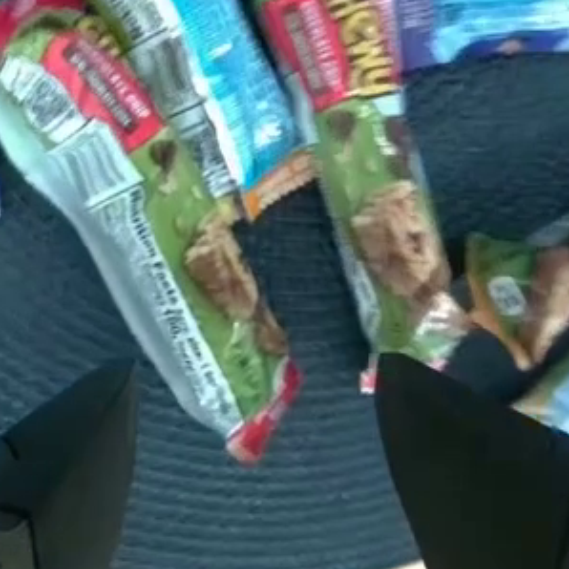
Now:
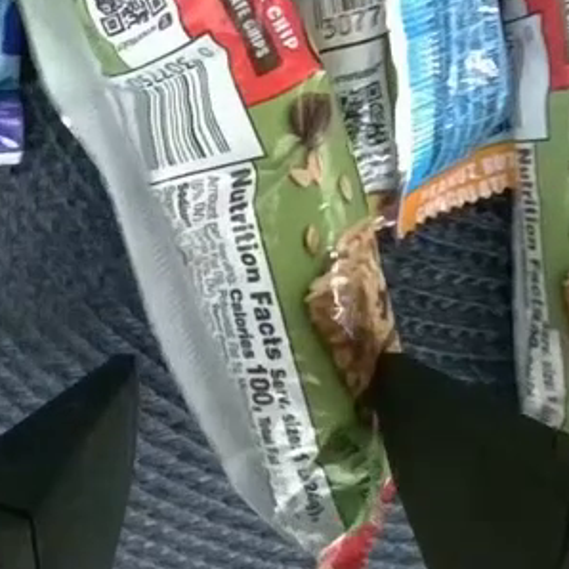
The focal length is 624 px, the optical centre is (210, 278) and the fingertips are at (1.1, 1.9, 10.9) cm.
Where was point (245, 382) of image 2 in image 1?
[165, 322]
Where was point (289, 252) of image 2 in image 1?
[166, 235]
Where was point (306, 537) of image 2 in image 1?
[220, 425]
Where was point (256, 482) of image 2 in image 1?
[183, 392]
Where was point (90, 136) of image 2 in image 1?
[45, 186]
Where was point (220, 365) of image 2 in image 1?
[150, 313]
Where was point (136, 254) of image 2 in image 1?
[93, 251]
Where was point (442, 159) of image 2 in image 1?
[262, 166]
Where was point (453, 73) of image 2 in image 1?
[251, 115]
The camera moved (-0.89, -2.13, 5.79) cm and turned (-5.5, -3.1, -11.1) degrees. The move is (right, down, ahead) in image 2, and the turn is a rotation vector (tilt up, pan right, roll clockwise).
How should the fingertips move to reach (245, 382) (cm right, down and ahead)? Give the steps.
Match in image 1: (165, 322)
Lens distortion: small
Corrected for the turn = (165, 322) rotated by (5.5, 3.1, 11.1) degrees = (197, 256)
Disparity in y = 256 − 382 = -126 px
Pixels from centre = 256 − 278 = -22 px
Depth = (focal length × move down − pixels from centre × move ahead) ÷ disparity = (624 × (-2.13) − (-22) × 5.79) ÷ (-126) = (-1329.12 − (-127.38)) ÷ (-126) = -1201.74 ÷ (-126) = 9.5 cm
Right of the camera = (x − centre x) × depth ÷ focal length = (245 − 210) × 9.5 ÷ 624 = 0.5 cm
Down from the camera = (y − centre y) × depth ÷ focal length = (382 − 278) × 9.5 ÷ 624 = 1.6 cm
From the fingertips = (right, down, depth) − fingertips = (0.5, 1.6, 9.5) − (1.1, 1.9, 10.9) = (-0.6, -0.3, -1.4) cm
Between the fingers? yes
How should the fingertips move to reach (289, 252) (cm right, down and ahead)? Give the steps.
Match in image 1: (166, 235)
Lens distortion: small
Corrected for the turn = (166, 235) rotated by (5.5, 3.1, 11.1) degrees = (214, 170)
Disparity in y = 170 − 252 = -82 px
Pixels from centre = 170 − 278 = -108 px
Depth = (focal length × move down − pixels from centre × move ahead) ÷ disparity = (624 × (-2.13) − (-108) × 5.79) ÷ (-82) = (-1329.12 − (-625.32)) ÷ (-82) = -703.8 ÷ (-82) = 8.6 cm
Right of the camera = (x − centre x) × depth ÷ focal length = (289 − 210) × 8.6 ÷ 624 = 1.1 cm
Down from the camera = (y − centre y) × depth ÷ focal length = (252 − 278) × 8.6 ÷ 624 = -0.4 cm
From the fingertips = (right, down, depth) − fingertips = (1.1, -0.4, 8.6) − (1.1, 1.9, 10.9) = (0.0, -2.3, -2.3) cm
Between the fingers? no
